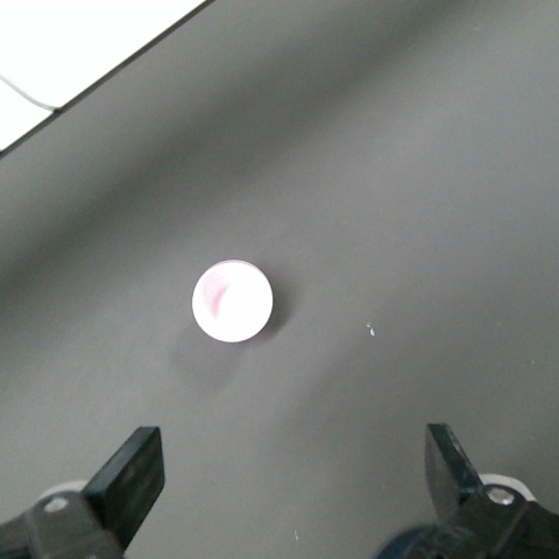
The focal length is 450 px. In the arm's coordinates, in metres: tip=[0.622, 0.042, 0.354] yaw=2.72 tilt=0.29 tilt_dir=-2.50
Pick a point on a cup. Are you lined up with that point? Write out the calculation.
Cup: pixel (232, 302)
Going straight down, the gripper lands at: (271, 392)
Offset right in the image ≈ -0.041 m
Offset up in the image ≈ 0.097 m
Image right, in the arm's axes = (cos(yaw), sin(yaw)) = (cos(2.72), sin(2.72)) = (-0.912, 0.409)
Image up, in the arm's axes = (-sin(yaw), cos(yaw)) = (-0.409, -0.912)
Move = offset right * image right + offset up * image up = -0.041 * (-0.912, 0.409) + 0.097 * (-0.409, -0.912) = (-0.002, -0.105) m
New position = tip + move = (0.622, 0.042) + (-0.002, -0.105) = (0.620, -0.063) m
Length of the move = sqrt((-0.002)^2 + (-0.105)^2) = 0.105 m
Lined up (within 0.02 m)? 0.105 >= 0.02, so no
